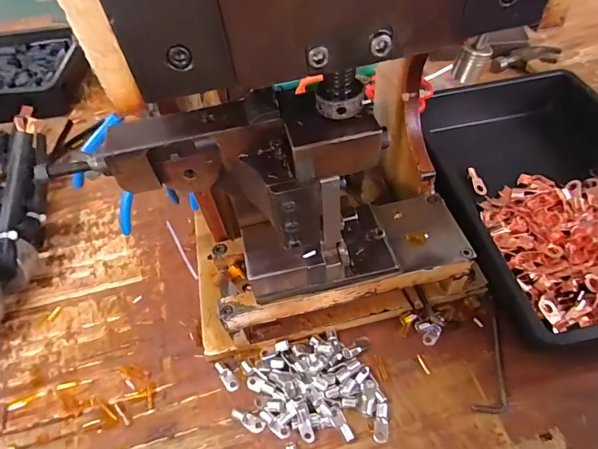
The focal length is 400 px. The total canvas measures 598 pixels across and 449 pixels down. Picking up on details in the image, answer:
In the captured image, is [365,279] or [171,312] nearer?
[365,279]

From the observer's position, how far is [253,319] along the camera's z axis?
359 mm

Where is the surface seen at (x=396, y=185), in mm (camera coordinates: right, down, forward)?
(120, -47, 489)

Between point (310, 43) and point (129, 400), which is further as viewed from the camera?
point (129, 400)

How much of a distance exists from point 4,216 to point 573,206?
650 millimetres

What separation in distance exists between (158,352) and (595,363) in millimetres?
431

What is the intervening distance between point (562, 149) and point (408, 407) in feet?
1.510

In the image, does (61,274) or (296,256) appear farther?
(61,274)

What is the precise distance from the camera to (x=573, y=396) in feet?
1.140

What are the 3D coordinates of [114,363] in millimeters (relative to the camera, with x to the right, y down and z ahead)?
(-195, 147, 417)

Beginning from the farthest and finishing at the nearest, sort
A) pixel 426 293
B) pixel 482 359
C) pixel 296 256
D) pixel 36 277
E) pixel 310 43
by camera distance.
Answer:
pixel 36 277 > pixel 426 293 > pixel 482 359 > pixel 296 256 > pixel 310 43

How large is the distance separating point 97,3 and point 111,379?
1.196 feet

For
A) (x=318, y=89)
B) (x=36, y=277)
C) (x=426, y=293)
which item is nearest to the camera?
(x=318, y=89)

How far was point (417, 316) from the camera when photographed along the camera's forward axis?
15.74 inches

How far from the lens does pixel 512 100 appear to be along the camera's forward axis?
654 millimetres

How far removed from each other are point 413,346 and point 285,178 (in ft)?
0.804

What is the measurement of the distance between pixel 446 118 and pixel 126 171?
0.667 m

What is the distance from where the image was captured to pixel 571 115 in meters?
0.553

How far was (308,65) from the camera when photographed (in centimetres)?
20.3

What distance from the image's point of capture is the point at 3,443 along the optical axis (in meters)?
0.376

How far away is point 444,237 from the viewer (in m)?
0.375

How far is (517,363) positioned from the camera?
0.367 m

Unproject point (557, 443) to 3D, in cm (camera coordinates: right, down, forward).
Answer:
(21.8, 18.4, 33.1)
